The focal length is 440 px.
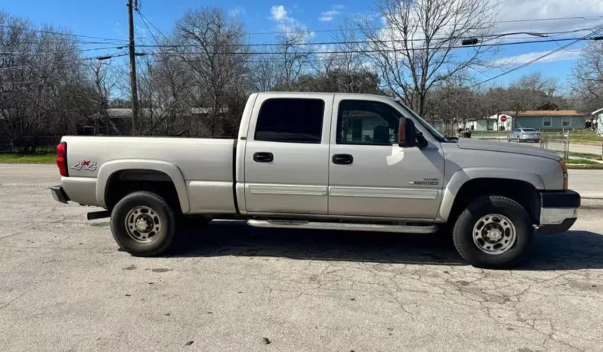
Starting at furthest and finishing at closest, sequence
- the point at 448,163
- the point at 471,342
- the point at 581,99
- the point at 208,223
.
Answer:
the point at 581,99
the point at 208,223
the point at 448,163
the point at 471,342

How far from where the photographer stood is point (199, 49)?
3105 centimetres

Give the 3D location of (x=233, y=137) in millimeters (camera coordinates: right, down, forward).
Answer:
(-952, -542, 6055)

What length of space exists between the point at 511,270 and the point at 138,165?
4.54 meters

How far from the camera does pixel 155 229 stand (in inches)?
214

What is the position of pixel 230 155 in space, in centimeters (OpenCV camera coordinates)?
(-84, -24, 512)

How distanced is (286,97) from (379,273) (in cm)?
234

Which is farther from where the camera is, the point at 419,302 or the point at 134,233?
the point at 134,233

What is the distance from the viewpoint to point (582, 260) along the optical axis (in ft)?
17.7

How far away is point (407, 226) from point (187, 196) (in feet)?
8.67

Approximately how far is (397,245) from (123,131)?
31.0 metres

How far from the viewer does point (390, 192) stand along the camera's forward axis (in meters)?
4.96

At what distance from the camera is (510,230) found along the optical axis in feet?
16.2

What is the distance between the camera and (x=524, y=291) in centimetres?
436

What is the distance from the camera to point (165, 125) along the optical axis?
1106 inches

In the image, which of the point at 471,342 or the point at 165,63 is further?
the point at 165,63

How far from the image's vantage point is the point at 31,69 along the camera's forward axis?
28953 mm

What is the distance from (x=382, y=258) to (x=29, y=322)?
3741mm

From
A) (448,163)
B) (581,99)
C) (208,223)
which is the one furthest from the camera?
(581,99)

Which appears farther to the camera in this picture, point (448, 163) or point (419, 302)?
point (448, 163)

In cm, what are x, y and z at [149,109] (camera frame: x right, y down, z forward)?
(-972, -422, 2777)

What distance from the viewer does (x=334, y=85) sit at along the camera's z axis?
2827cm

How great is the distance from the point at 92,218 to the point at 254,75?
2804 cm
